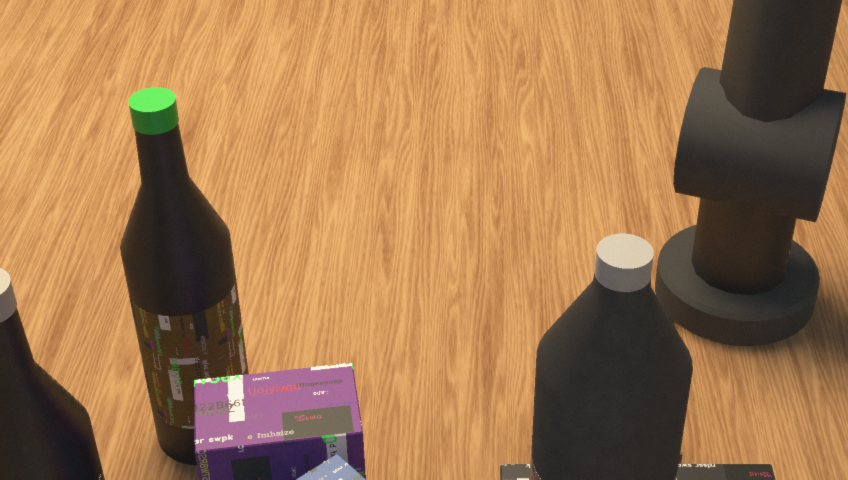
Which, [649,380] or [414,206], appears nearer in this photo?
[649,380]

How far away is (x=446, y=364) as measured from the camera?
107.9cm

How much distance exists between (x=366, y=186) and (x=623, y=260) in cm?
61.8

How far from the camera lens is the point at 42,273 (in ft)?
3.876

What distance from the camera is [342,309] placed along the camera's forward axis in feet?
3.727

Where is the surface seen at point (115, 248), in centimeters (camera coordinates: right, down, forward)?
(-28.4, 0.8, 120.9)

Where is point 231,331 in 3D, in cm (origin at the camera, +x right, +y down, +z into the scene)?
(-13.8, 6.6, 93.9)

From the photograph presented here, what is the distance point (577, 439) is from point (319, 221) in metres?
0.556

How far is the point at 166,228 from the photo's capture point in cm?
87.3

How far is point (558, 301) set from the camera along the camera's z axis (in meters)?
1.140

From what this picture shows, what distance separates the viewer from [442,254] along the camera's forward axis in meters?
1.195

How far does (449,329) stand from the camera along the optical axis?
1.114m

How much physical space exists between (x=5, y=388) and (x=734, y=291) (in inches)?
24.12

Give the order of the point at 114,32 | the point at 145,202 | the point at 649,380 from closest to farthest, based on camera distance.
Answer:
the point at 649,380, the point at 145,202, the point at 114,32

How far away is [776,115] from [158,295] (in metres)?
0.477

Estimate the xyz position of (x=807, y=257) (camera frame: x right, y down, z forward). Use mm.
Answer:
(330, 15, 1128)

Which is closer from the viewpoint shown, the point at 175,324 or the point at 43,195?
the point at 175,324

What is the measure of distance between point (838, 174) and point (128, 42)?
0.798 meters

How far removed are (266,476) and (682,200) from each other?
1.958ft

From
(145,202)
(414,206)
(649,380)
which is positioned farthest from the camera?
(414,206)

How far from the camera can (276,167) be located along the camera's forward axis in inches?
51.53

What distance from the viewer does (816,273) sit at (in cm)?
111.2
